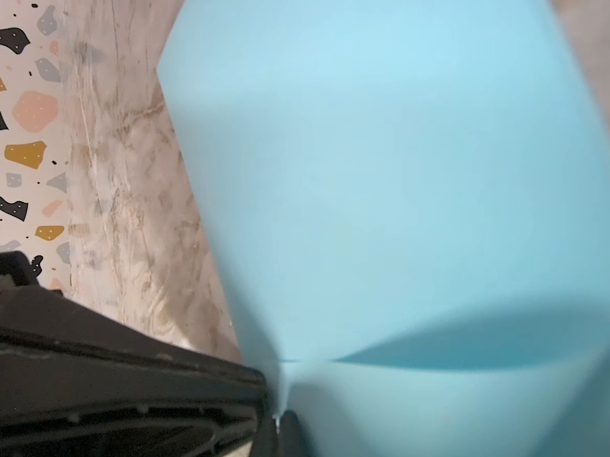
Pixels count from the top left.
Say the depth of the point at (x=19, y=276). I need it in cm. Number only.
11.9

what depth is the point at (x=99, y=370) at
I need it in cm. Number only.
8.2

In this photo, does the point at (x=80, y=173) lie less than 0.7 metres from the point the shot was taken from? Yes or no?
Yes

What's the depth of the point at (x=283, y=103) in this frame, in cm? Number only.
7.0

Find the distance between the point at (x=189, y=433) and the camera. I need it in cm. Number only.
9.8

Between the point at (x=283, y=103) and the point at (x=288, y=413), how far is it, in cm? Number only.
7.1

